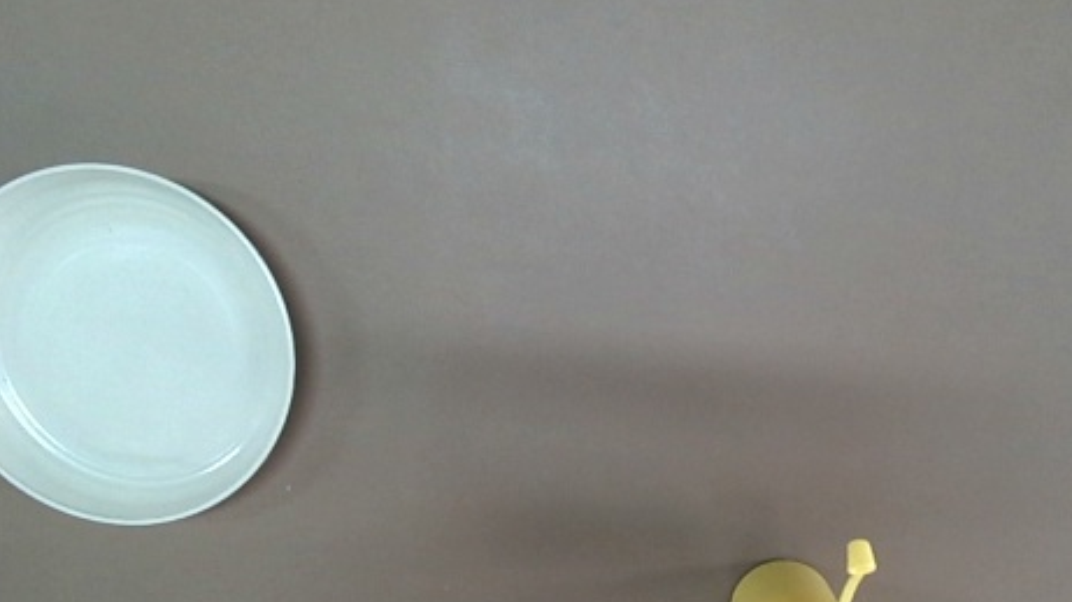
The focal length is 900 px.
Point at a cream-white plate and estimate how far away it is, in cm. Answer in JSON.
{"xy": [110, 338], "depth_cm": 50.8}
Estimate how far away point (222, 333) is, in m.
0.507
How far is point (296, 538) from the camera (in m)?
0.540
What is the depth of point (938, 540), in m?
0.548
